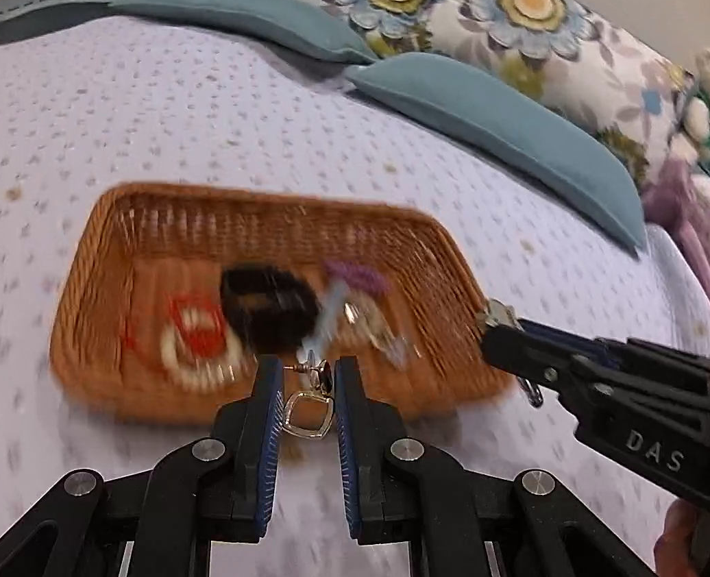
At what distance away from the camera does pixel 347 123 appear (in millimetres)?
641

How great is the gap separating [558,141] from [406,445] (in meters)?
0.758

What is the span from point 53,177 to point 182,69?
38.6cm

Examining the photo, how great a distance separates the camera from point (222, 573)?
178mm

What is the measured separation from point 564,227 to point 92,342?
66.3cm

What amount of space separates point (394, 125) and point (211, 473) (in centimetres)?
69.1

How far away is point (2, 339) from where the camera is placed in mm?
211

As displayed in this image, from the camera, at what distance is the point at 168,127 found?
47.6cm

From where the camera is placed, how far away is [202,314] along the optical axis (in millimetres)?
265

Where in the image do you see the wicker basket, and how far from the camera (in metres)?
(116,228), 0.272 metres

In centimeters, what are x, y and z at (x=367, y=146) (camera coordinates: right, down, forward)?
(2.1, -21.2, 61.0)

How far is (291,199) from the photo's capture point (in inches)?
13.16

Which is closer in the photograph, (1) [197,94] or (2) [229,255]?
(2) [229,255]

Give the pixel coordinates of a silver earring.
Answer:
(304, 410)

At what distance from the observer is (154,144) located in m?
0.433

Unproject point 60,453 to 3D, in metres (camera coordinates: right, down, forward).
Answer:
(-0.163, 0.098, 0.184)

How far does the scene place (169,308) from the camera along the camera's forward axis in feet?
0.842

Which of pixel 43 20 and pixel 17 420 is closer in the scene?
pixel 17 420

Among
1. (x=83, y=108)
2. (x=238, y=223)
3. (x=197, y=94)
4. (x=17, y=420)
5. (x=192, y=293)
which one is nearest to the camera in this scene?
(x=17, y=420)

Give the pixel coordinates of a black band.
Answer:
(263, 303)
